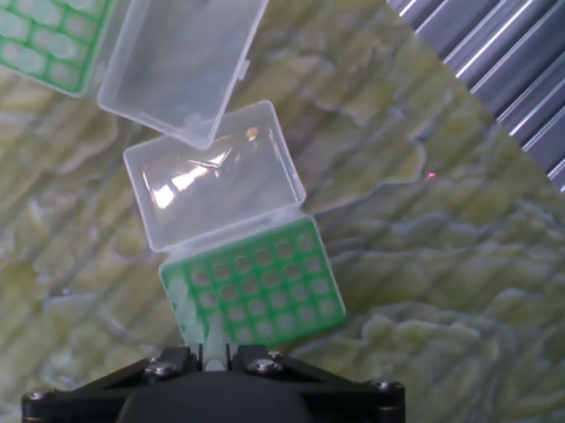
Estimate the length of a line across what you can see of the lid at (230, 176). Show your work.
Actual size ≈ 15.3 cm
Edge pixels: (141, 208), (289, 156)
Size in the image = sqrt((289 - 141)^2 + (208 - 156)^2) = 157 px
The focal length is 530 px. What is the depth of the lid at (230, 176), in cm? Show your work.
Distance = focal length * actual size / size in the image = 530 * 15.3 / 157 = 51.6 cm
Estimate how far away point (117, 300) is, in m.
0.541
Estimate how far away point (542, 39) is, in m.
0.505
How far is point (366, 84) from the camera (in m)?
0.505
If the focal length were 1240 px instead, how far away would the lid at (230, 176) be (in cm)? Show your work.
Distance = focal length * actual size / size in the image = 1240 * 15.3 / 157 = 120.8 cm
